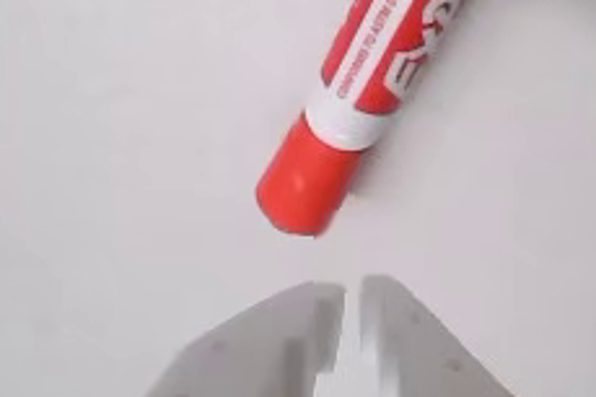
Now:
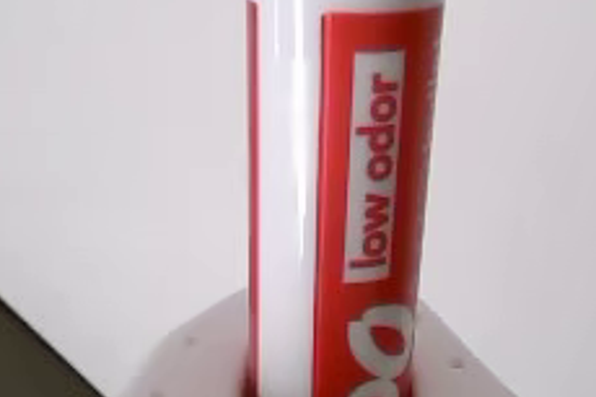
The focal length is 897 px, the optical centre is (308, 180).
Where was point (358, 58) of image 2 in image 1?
moved
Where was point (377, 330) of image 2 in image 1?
moved
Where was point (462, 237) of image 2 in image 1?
out of view
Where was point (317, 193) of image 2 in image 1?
moved
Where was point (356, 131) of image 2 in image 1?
moved
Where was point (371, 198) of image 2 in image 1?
moved
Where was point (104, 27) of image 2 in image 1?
out of view
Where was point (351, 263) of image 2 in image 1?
moved
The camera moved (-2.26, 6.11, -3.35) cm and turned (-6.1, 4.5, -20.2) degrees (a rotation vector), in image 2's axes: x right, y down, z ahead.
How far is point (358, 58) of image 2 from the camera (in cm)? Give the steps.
Match in image 1: it moved, so can't triangulate
Depth by eye ≈ 8.9 cm
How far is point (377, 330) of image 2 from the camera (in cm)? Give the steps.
Match in image 1: it moved, so can't triangulate
Depth by eye ≈ 10.1 cm
